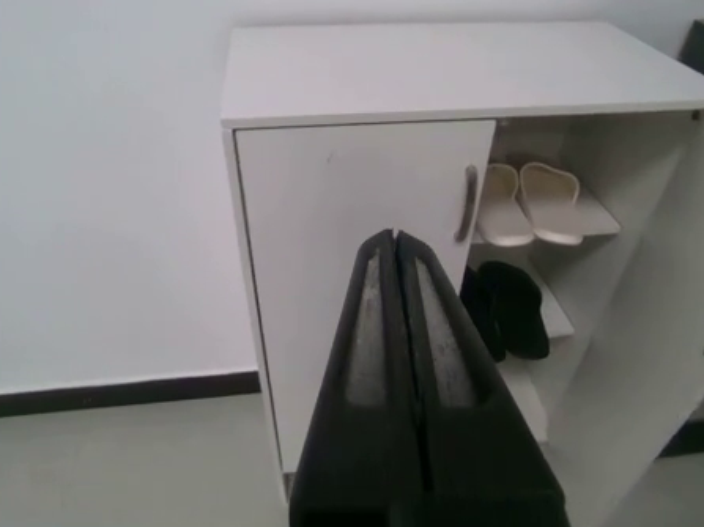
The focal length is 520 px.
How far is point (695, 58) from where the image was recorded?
0.71 m

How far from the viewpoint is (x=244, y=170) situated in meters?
0.44

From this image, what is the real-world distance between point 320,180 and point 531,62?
0.26 metres

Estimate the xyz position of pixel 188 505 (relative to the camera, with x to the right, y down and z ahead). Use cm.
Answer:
(-29.5, 43.7, 92.0)

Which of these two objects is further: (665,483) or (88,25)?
(665,483)

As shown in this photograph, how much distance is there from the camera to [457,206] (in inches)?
20.12

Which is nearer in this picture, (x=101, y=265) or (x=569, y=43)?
(x=569, y=43)

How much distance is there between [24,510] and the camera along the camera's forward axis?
0.91 metres

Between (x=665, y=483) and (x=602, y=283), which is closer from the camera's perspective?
(x=602, y=283)

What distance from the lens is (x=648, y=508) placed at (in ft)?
3.11

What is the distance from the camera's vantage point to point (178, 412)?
104.7 cm

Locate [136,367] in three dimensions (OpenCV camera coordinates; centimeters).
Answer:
(-42.0, 20.3, 100.1)

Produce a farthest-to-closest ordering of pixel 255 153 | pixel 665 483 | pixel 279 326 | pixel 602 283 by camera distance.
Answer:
pixel 665 483
pixel 602 283
pixel 279 326
pixel 255 153

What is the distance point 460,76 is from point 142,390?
0.87 meters

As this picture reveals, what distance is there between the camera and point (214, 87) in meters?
0.67

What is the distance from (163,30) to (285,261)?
1.109 feet

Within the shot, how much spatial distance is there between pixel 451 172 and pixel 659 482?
871mm

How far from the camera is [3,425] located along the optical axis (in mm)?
1018

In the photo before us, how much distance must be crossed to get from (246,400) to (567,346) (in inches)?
25.10

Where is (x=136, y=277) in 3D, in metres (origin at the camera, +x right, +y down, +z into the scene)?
(-0.358, 0.024, 0.854)

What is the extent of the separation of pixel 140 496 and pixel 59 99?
2.260ft

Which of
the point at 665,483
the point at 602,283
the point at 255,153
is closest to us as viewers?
the point at 255,153

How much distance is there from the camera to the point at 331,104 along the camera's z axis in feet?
1.42
